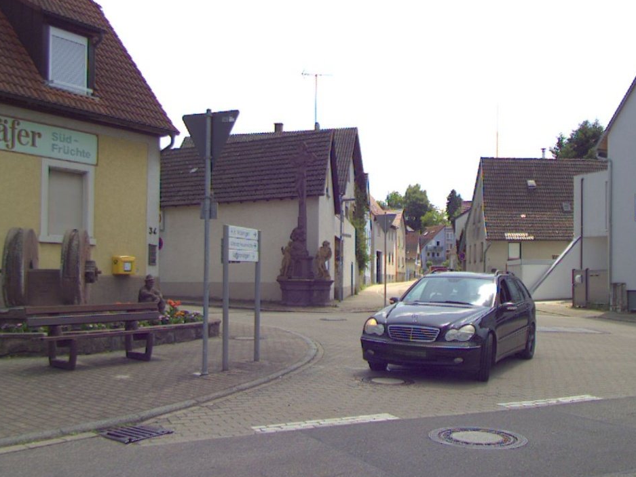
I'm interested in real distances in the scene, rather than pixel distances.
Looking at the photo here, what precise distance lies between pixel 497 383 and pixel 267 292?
1843 cm

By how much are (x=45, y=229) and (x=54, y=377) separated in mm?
8650

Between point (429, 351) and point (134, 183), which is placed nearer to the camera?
point (429, 351)

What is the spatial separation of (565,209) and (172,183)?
28.3 meters

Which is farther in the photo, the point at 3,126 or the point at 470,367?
the point at 3,126

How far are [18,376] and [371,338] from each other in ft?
14.0

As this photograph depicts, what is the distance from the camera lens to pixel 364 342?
865cm

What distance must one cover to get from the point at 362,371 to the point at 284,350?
2.16 m

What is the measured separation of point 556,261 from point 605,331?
21869 millimetres

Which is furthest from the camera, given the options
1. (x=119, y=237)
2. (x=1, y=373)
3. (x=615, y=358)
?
(x=119, y=237)

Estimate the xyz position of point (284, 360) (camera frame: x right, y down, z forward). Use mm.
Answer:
(-473, 1647, 9303)

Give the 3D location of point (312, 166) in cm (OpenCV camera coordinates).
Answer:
(-20, -269, 2628)

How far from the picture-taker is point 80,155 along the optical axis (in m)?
16.1

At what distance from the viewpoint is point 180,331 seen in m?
11.8

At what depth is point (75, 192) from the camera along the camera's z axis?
16.1 metres

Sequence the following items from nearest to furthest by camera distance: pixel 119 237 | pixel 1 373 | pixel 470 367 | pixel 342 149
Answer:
pixel 1 373, pixel 470 367, pixel 119 237, pixel 342 149

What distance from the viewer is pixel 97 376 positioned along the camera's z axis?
7.80m

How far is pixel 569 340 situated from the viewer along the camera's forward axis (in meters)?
13.1

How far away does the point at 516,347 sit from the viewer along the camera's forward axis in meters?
11.0

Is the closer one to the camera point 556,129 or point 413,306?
point 413,306

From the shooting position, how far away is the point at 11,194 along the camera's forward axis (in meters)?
14.7

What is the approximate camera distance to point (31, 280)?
433 inches

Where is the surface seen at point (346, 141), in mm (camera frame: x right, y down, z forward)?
(1951, -6293, 45419)
